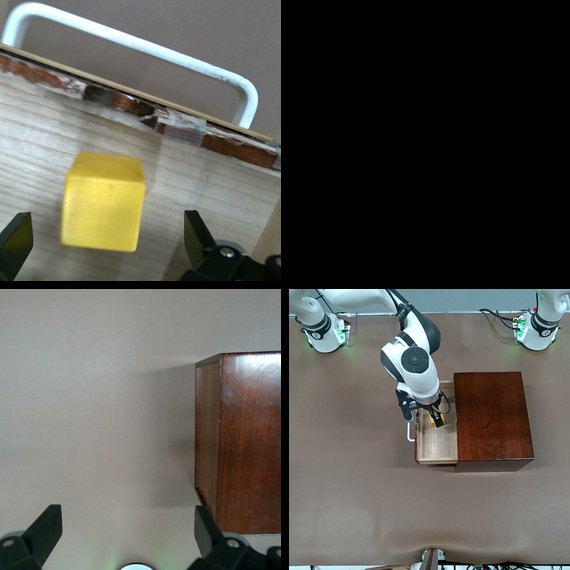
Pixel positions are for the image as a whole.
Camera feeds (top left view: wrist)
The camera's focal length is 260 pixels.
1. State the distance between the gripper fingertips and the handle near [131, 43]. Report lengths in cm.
10.8 cm
